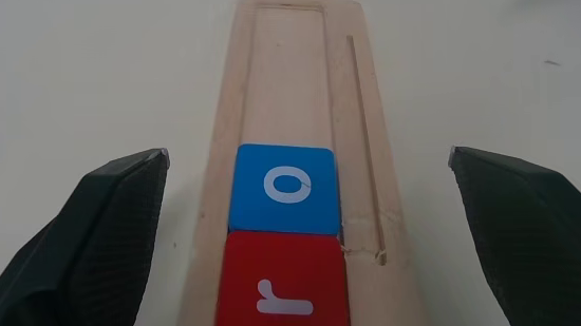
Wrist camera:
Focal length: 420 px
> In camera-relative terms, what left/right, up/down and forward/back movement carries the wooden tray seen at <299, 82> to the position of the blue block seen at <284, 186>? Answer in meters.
0.007 m left, 0.034 m down, 0.044 m back
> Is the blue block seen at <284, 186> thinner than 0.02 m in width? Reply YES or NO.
NO
